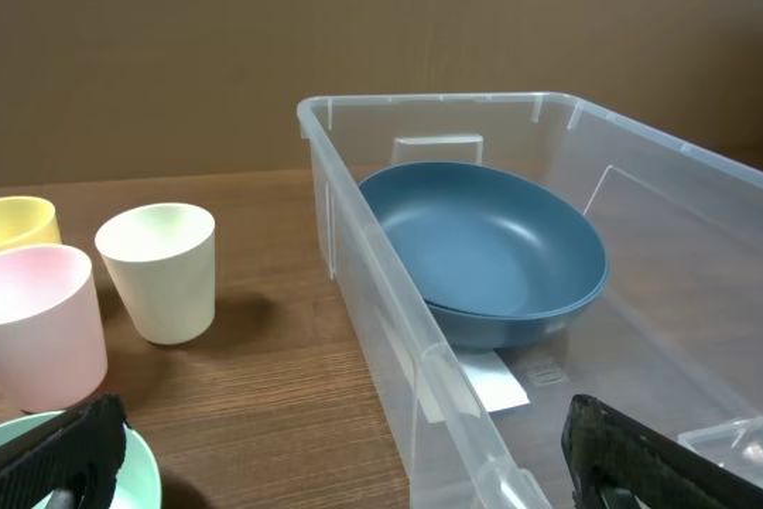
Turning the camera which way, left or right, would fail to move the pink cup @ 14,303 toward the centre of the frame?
Right
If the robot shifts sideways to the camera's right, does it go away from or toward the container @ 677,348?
Toward
